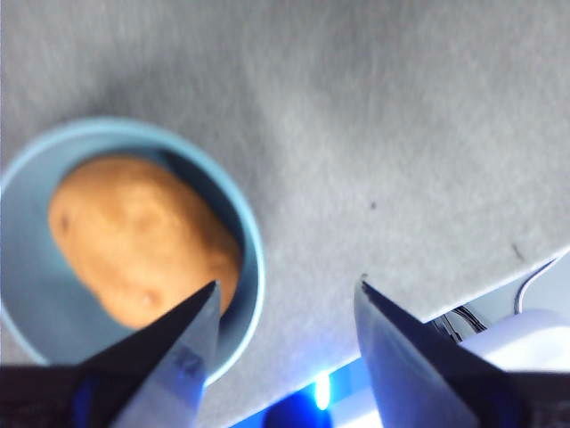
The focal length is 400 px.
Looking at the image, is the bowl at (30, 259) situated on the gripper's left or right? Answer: Hmm, left.
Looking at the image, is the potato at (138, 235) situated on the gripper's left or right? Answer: Hmm, left.
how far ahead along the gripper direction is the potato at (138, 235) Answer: About 3.9 cm along the axis.
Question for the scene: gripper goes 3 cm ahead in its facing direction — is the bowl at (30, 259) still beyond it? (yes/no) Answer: Yes.
